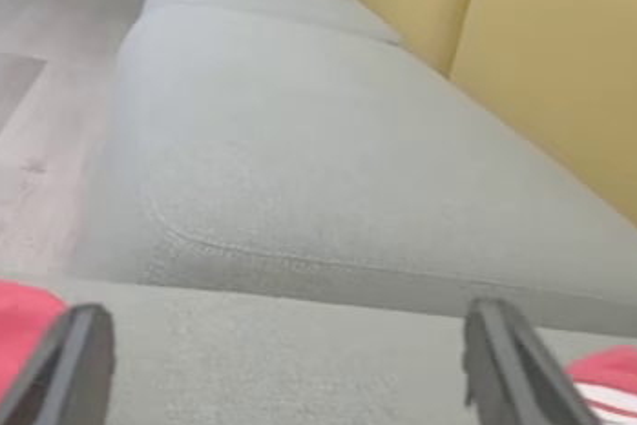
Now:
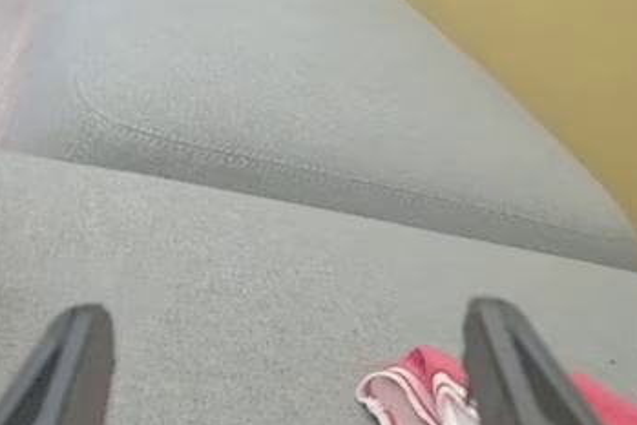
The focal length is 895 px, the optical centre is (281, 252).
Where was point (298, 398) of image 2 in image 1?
out of view
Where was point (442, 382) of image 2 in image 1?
out of view
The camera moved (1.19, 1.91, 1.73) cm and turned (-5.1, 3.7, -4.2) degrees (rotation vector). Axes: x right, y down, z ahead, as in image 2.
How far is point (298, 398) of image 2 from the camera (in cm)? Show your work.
Same point in image 1: out of view, so can't triangulate
Estimated depth ~ 34.3 cm
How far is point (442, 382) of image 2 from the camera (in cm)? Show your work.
Same point in image 1: out of view, so can't triangulate
Estimated depth ~ 33.1 cm
